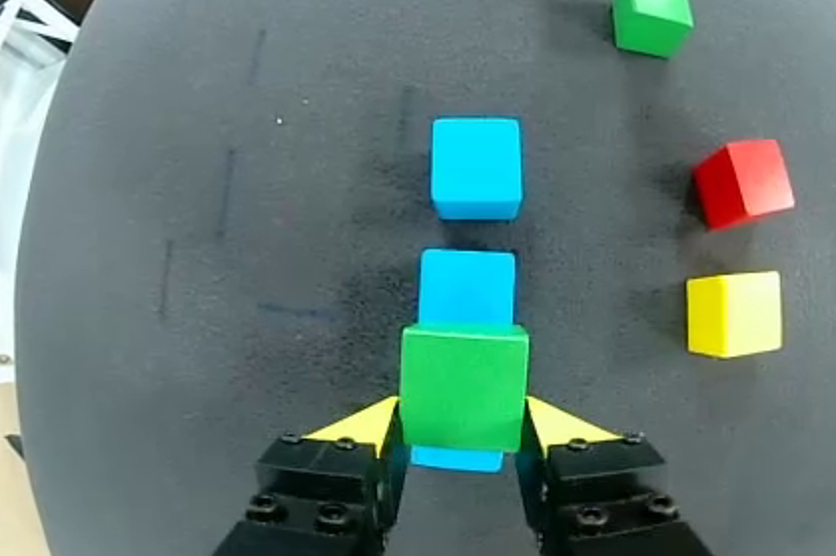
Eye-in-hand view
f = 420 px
(1) The end blue cube at 473,150 stays put; to reach it, must the green cube at 465,373 move farther from the camera or closer to it?
Solution: farther
(2) Is the yellow cube at 735,309 sitting left or right of the green cube at 465,373 in the photo?
Solution: right
(3) how far and which way, in camera directions (left/right, up/down, forward/back), is the end blue cube at 473,150 from the yellow cube at 735,309?
Solution: left: 9.6 cm, up: 5.6 cm, forward: 1.2 cm
(4) Is the green cube at 465,373 narrow enough to be grasped by fingers that can open only to 5 cm?
Solution: yes
